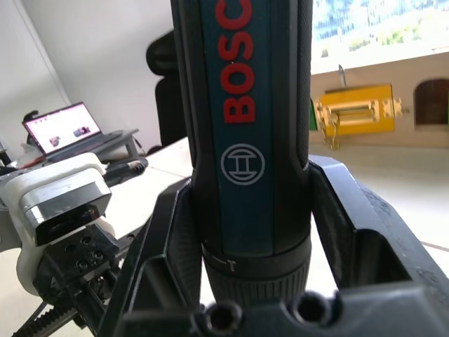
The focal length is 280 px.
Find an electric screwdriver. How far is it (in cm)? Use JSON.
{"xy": [243, 49], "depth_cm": 6.2}
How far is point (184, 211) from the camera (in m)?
0.077
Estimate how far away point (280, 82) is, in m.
0.064
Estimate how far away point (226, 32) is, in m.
0.062
